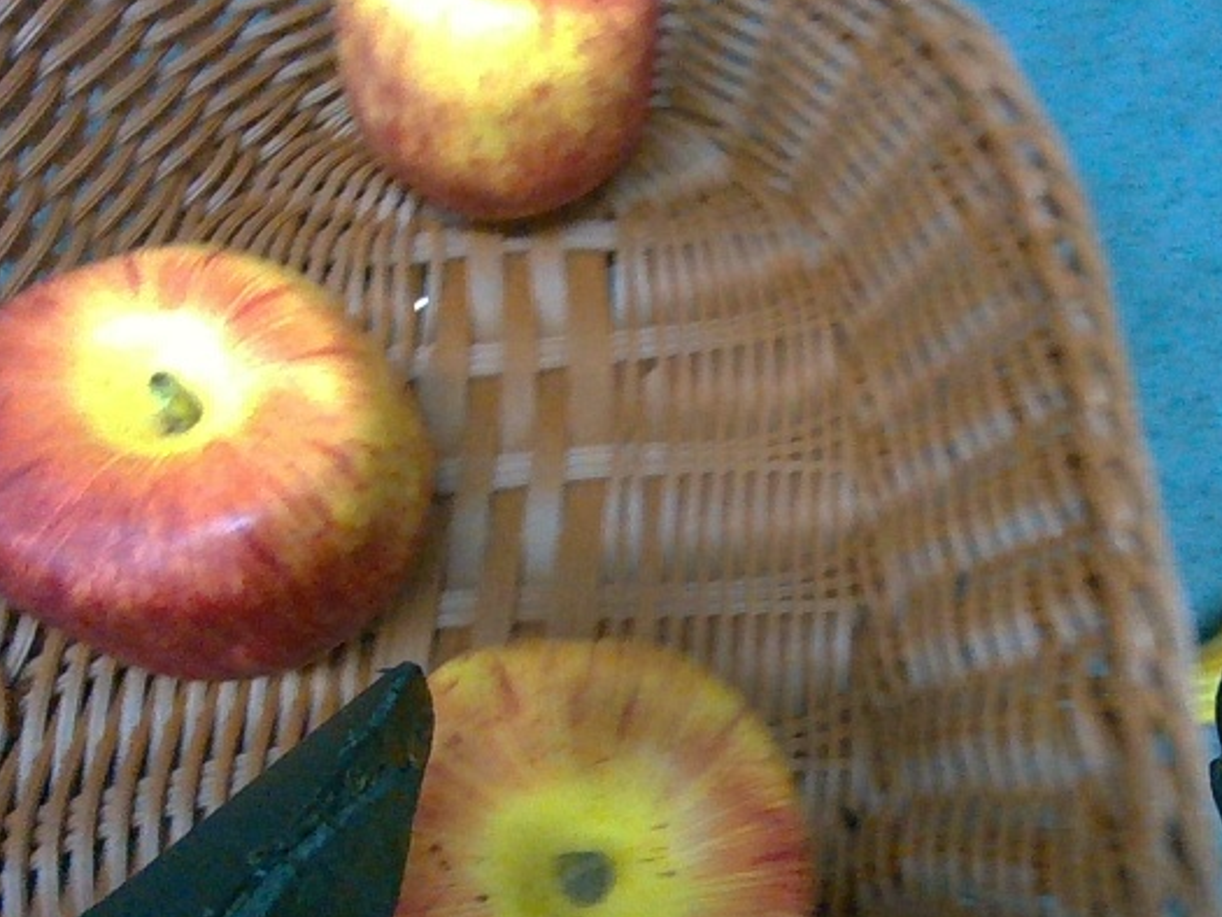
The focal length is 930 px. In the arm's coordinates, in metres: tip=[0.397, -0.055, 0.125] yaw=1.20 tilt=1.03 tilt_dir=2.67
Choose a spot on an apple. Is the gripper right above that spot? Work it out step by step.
Apple: pixel (205, 452)
Spot straight below the gripper: (745, 748)
Error right in the picture ≈ -0.080 m
Error up in the picture ≈ 0.037 m
Picture right, in the arm's axes = (cos(yaw), sin(yaw)) = (cos(1.20), sin(1.20)) = (0.362, 0.932)
Picture up, in the arm's axes = (-sin(yaw), cos(yaw)) = (-0.932, 0.362)
Move = error right × picture right + error up × picture up = -0.080 × (0.362, 0.932) + 0.037 × (-0.932, 0.362) = (-0.063, -0.061) m
New position = tip + move = (0.397, -0.055) + (-0.063, -0.061) = (0.334, -0.116) m
Distance to move = √((-0.063)² + (-0.061)²) = 0.088 m
Lined up (within 0.02 m)? 0.088 ≥ 0.02, so no
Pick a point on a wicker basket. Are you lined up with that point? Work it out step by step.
Wicker basket: pixel (780, 413)
Spot straight below the gripper: (745, 748)
Error right in the picture ≈ 0.020 m
Error up in the picture ≈ 0.092 m
Picture right, in the arm's axes = (cos(yaw), sin(yaw)) = (cos(1.20), sin(1.20)) = (0.362, 0.932)
Picture up, in the arm's axes = (-sin(yaw), cos(yaw)) = (-0.932, 0.362)
Move = error right × picture right + error up × picture up = 0.020 × (0.362, 0.932) + 0.092 × (-0.932, 0.362) = (-0.079, 0.052) m
New position = tip + move = (0.397, -0.055) + (-0.079, 0.052) = (0.318, -0.003) m
Distance to move = √((-0.079)² + 0.052²) = 0.095 m
Lined up (within 0.02 m)? 0.095 ≥ 0.02, so no
